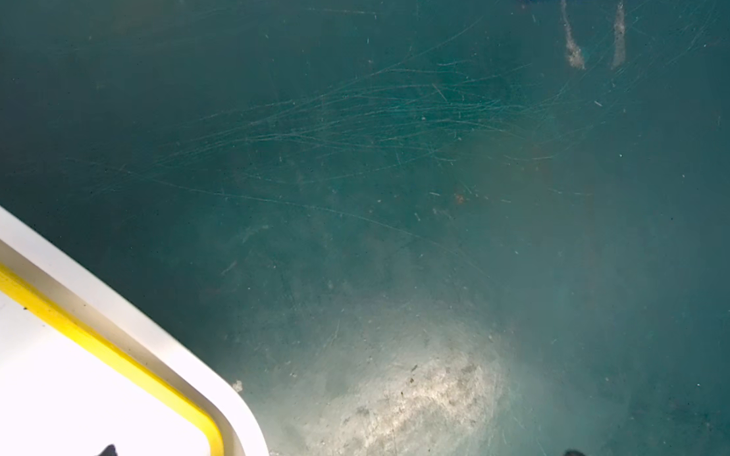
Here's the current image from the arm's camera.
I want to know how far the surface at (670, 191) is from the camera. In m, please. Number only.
0.335
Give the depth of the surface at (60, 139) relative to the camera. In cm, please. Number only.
20.4
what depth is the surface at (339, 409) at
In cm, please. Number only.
25.0
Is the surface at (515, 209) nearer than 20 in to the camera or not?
Yep
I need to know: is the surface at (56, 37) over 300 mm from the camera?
Nope
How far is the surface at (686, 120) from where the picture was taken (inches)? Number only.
13.5
